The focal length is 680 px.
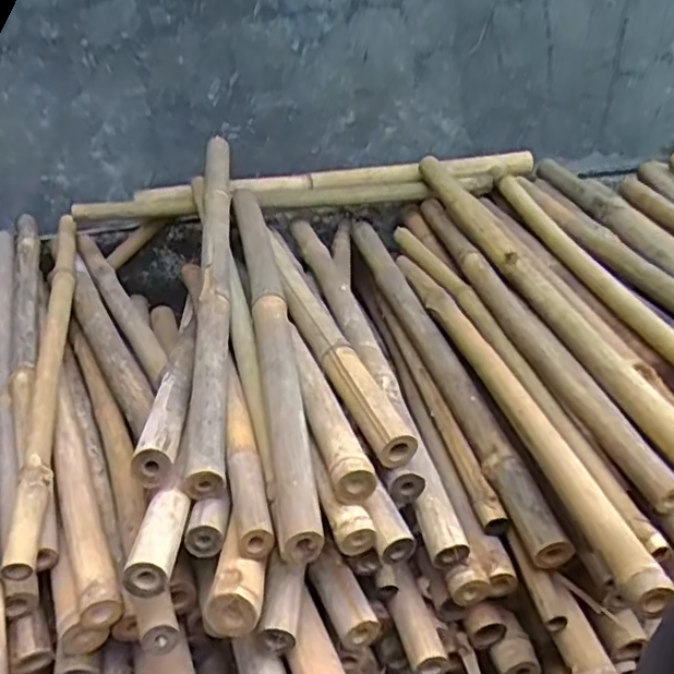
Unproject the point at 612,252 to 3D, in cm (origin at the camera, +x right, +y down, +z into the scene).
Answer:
(34.9, -10.7, 85.7)

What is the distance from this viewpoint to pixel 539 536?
0.607 metres

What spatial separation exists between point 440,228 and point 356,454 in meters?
0.491

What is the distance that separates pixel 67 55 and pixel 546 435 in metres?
0.787

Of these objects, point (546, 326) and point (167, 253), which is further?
point (167, 253)

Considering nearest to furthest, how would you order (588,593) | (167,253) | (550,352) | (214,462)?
(214,462) → (588,593) → (550,352) → (167,253)

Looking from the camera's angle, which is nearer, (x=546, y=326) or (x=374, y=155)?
(x=546, y=326)

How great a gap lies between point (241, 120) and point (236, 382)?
0.475 metres

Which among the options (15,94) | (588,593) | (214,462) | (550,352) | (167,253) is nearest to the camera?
(214,462)

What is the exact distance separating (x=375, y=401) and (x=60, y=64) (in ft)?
2.193

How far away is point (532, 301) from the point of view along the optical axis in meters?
0.781

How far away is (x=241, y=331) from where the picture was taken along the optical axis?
28.69 inches

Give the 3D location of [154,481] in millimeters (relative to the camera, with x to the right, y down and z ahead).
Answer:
(-148, 117, 549)

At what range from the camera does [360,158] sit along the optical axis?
102.7 centimetres

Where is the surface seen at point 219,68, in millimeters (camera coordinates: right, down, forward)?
(-165, -378, 951)

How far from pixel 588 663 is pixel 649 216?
0.664 metres

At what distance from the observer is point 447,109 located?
101.0 centimetres

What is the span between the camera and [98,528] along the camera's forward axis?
0.599 metres

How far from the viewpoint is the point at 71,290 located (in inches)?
33.63

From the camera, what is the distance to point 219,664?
0.616 meters

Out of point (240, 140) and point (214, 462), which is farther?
point (240, 140)

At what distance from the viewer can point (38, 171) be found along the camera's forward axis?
38.84 inches

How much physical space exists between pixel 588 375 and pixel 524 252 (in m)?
0.224
